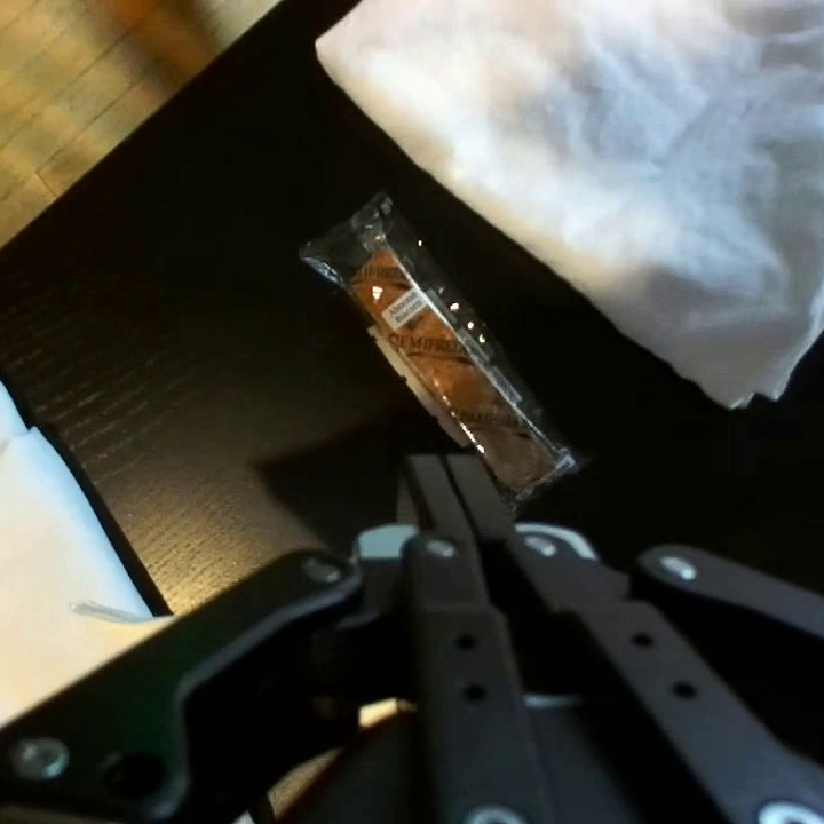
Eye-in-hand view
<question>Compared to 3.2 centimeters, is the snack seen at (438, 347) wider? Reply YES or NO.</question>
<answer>YES.</answer>
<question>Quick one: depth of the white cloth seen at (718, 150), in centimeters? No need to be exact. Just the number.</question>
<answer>37</answer>
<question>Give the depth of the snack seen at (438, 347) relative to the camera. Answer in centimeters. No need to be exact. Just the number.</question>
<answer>38</answer>
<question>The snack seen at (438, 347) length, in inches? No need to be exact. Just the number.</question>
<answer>6</answer>
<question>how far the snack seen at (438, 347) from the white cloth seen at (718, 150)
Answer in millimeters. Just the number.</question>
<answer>150</answer>
